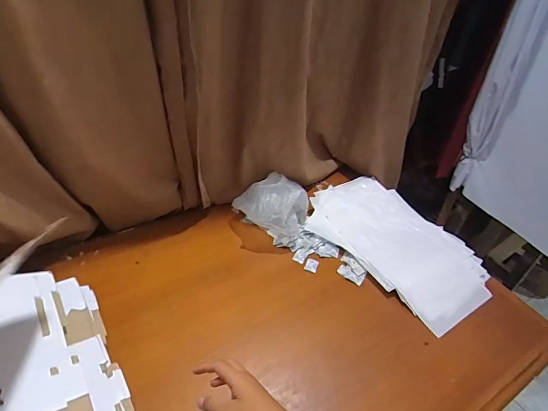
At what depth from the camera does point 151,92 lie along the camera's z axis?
697 millimetres

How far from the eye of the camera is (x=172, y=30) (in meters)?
0.627

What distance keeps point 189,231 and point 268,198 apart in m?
0.235

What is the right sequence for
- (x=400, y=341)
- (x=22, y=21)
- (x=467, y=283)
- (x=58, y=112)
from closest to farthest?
1. (x=22, y=21)
2. (x=58, y=112)
3. (x=400, y=341)
4. (x=467, y=283)

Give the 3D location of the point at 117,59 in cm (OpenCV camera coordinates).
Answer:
(-27.5, -25.8, 62.7)

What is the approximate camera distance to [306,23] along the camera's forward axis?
0.701 meters

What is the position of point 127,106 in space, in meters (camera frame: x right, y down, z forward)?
(-0.283, -0.191, 0.685)

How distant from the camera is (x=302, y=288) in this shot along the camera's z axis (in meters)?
0.829

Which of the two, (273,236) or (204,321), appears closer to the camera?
(204,321)

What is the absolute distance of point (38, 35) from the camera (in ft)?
1.774

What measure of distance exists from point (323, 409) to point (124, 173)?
607mm

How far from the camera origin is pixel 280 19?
0.703 meters

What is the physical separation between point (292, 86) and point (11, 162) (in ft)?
1.850

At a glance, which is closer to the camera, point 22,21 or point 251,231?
point 22,21

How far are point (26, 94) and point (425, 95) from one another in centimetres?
180.6

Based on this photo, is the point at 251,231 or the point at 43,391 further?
the point at 251,231

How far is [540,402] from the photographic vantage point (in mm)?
1298

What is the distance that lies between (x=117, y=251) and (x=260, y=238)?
0.356 meters

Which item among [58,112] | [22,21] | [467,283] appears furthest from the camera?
[467,283]

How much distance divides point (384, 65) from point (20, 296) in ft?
2.999

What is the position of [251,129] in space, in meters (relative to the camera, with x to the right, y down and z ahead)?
(-0.054, -0.183, 0.859)

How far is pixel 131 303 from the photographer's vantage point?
0.781 m

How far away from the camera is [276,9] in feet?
2.275
